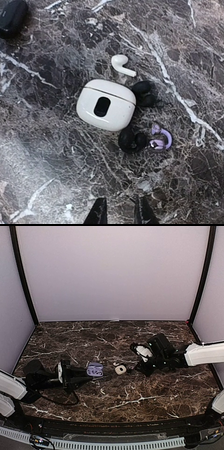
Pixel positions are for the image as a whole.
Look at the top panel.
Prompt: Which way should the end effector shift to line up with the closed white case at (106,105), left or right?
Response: left

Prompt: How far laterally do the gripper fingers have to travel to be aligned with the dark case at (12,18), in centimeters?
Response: left: 14.3 cm

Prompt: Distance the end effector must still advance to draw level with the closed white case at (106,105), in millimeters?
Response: roughly 97 mm

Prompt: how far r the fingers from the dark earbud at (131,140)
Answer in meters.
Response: roughly 0.088 m

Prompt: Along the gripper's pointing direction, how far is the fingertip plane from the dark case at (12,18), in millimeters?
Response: roughly 186 mm

